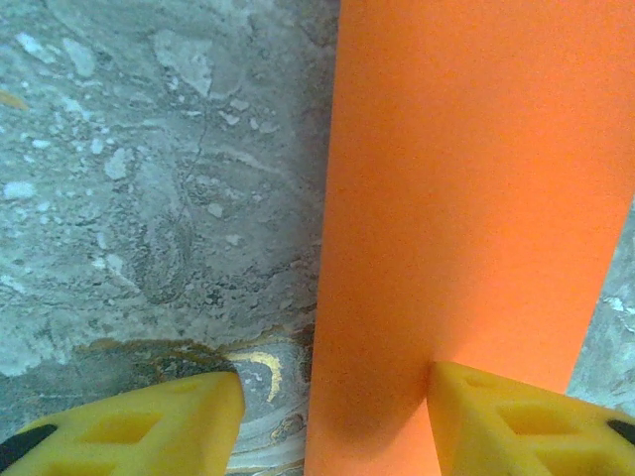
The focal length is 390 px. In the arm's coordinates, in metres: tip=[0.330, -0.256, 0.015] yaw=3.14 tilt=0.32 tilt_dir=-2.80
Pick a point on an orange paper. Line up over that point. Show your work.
Orange paper: at (481, 169)
Where the gripper would land: (327, 384)
Gap right in the picture ≈ 0.030 m
Gap up in the picture ≈ 0.051 m
Picture right, in the arm's axes = (cos(yaw), sin(yaw)) = (cos(3.14), sin(3.14)) = (-1.000, 0.002)
Picture up, in the arm's axes = (-sin(yaw), cos(yaw)) = (-0.002, -1.000)
Move = gap right × picture right + gap up × picture up = 0.030 × (-1.000, 0.002) + 0.051 × (-0.002, -1.000) = (-0.030, -0.051) m
Goal = tip + move = (0.330, -0.256) + (-0.030, -0.051) = (0.300, -0.307) m
Length of the move = √((-0.030)² + (-0.051)²) = 0.059 m
Lined up before the move (within 0.02 m)? 0.059 ≥ 0.02, so no
